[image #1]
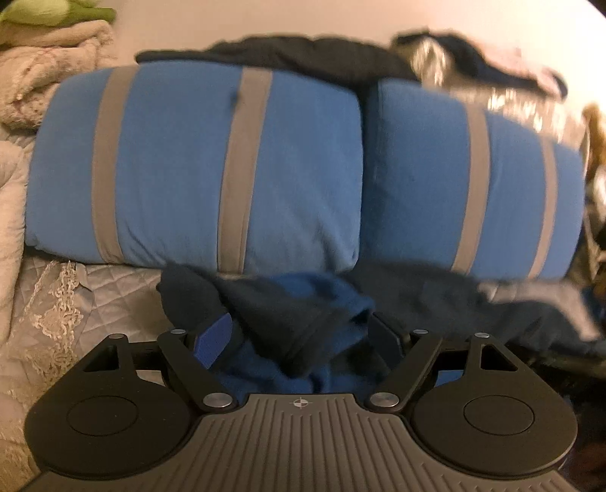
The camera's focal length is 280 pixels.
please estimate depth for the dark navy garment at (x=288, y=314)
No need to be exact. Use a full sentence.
From the lens, the dark navy garment at (x=288, y=314) is about 23 centimeters away.
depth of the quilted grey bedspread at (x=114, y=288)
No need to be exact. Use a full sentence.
The distance from the camera to the quilted grey bedspread at (x=114, y=288) is 35 centimeters.
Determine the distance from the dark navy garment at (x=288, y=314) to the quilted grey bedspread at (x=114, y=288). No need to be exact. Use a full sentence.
The quilted grey bedspread at (x=114, y=288) lies at a distance from the dark navy garment at (x=288, y=314) of about 30 centimeters.
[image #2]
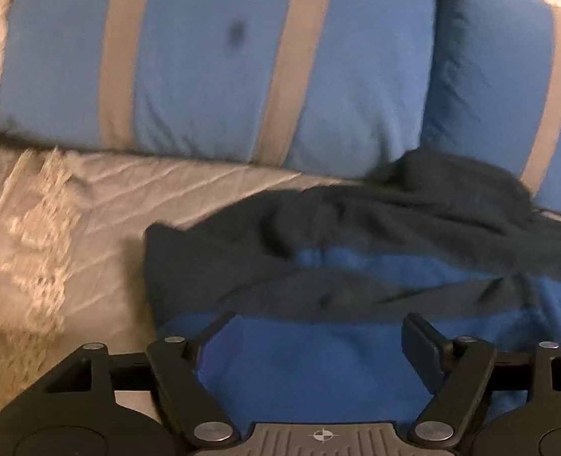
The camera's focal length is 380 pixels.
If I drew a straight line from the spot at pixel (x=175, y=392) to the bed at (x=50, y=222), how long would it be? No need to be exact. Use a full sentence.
The 3D distance between the spot at pixel (x=175, y=392) and the bed at (x=50, y=222) comes to 35 centimeters.
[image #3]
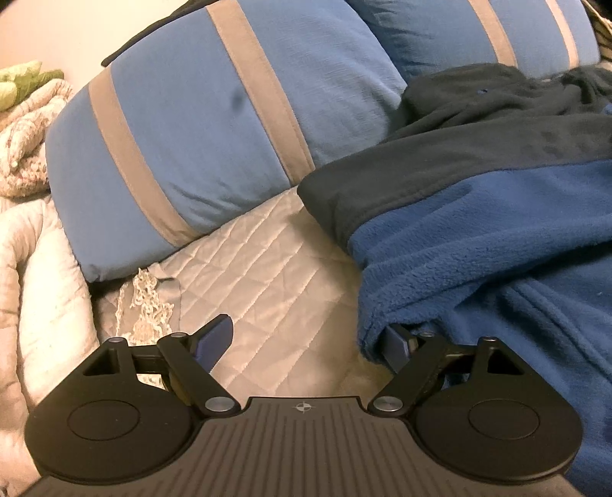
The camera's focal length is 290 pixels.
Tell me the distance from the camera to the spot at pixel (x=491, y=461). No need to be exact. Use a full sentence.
The spot at pixel (x=491, y=461) appears at a camera distance of 4 centimeters.
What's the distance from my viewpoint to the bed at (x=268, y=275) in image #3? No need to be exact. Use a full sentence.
Seen from the camera, the bed at (x=268, y=275) in image #3 lies at a depth of 27 centimeters.
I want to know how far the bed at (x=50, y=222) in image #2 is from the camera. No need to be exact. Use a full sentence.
The camera's distance to the bed at (x=50, y=222) in image #2 comes out to 34 centimeters.
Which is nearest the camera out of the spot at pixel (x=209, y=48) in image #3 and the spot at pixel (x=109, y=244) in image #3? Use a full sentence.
Looking at the spot at pixel (x=209, y=48) in image #3 and the spot at pixel (x=109, y=244) in image #3, what sits nearer the lens is the spot at pixel (x=209, y=48) in image #3.
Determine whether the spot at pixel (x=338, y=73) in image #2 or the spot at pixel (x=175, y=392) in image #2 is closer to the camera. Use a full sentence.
The nearer to the camera, of the spot at pixel (x=338, y=73) in image #2 and the spot at pixel (x=175, y=392) in image #2, is the spot at pixel (x=175, y=392) in image #2.
